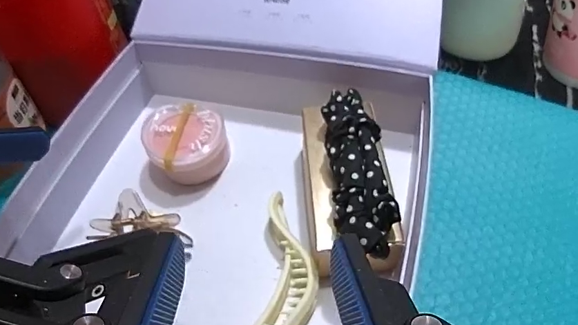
If the camera photo were rotated 180 degrees, which side of the gold block at (318,172) would the pink round jar appear on: left or right? -> right
With a gradient filter shading the upper part of the frame, which of the gold block at (318,172) or the red canister receives heavier shading? -> the red canister
Name the side of the pink round jar where the gold block at (318,172) isn't, right or left. -> left
To set a sponge in the opposite half of the image from the red canister, should the robot put it in the left or right half? -> right
